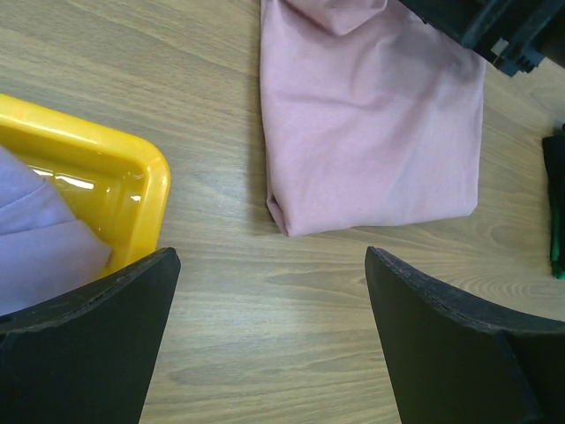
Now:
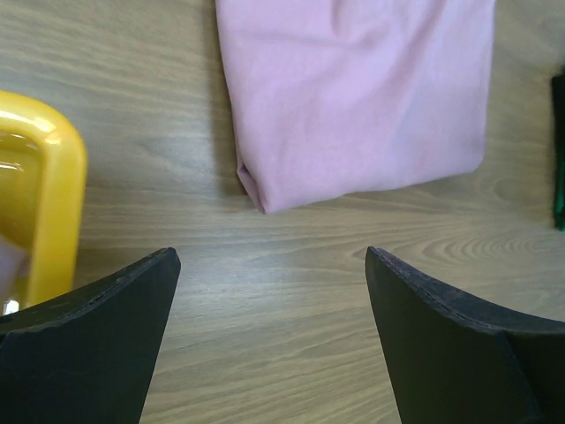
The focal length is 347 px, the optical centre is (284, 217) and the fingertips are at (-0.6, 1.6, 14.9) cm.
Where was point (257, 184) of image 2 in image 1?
[283, 212]
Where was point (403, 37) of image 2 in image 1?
[407, 102]
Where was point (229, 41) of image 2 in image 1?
[269, 100]
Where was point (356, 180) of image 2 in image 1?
[364, 215]
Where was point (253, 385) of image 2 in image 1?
[267, 390]
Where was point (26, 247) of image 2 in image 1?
[111, 244]
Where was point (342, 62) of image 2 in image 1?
[355, 119]
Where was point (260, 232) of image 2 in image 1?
[282, 254]
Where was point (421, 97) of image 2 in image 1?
[421, 150]
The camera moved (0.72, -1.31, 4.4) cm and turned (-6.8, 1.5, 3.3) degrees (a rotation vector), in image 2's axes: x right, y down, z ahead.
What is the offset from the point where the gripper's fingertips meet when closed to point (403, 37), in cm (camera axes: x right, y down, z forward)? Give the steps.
In image 1: (407, 102)
Lens distortion: small, but the shift is too small to rely on once the turn is undone
Depth by eye ≈ 26.1 cm
Right of the camera ≈ 9.1 cm
Down from the camera ≈ -13.7 cm
Offset = (right, down, depth) - fingertips = (9.1, -13.7, 26.1) - (-0.6, 1.6, 14.9) = (9.7, -15.3, 11.2) cm
Is that point where the fingertips would close? no
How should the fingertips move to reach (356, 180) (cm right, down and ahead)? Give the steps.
In image 1: (364, 215)
Lens distortion: small
Without the rotation = (364, 215) rotated by (6.8, -1.5, -3.3) degrees = (354, 169)
Parallax in y = 169 - 180 = -11 px
Pixels from centre = 169 - 217 = -48 px
Depth = (focal length · move down - pixels from centre · move ahead) / parallax = (347 · (-1.31) - (-48) · 4.4) / (-11) = (-454.57 - (-211.2)) / (-11) = -243.37 / (-11) = 22.1 cm
Right of the camera = (x - centre x) · depth / focal length = (356 - 284) · 22.1 / 347 = 4.6 cm
Down from the camera = (y - centre y) · depth / focal length = (180 - 217) · 22.1 / 347 = -2.4 cm
Offset = (right, down, depth) - fingertips = (4.6, -2.4, 22.1) - (-0.6, 1.6, 14.9) = (5.2, -4.0, 7.2) cm
Is that point where the fingertips would close? no
